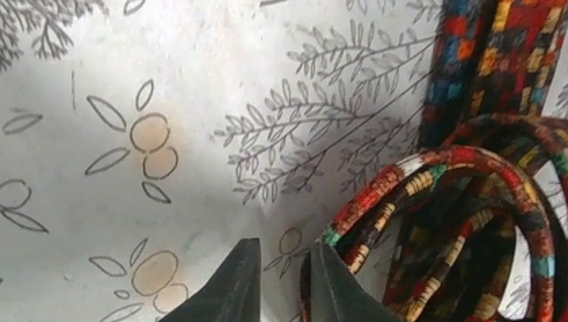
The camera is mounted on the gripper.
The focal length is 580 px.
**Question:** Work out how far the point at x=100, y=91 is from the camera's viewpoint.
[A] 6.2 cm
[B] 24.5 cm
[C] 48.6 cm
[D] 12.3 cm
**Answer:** D

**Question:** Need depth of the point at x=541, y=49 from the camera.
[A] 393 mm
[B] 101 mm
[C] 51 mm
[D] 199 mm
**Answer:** D

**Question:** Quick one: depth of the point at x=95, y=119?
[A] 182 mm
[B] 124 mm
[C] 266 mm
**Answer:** B

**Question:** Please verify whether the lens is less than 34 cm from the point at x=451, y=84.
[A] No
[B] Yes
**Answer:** B

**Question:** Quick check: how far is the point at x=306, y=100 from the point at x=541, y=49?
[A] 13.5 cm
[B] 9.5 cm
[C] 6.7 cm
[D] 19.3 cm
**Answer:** B

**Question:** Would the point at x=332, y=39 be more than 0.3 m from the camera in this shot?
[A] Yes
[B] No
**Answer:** B

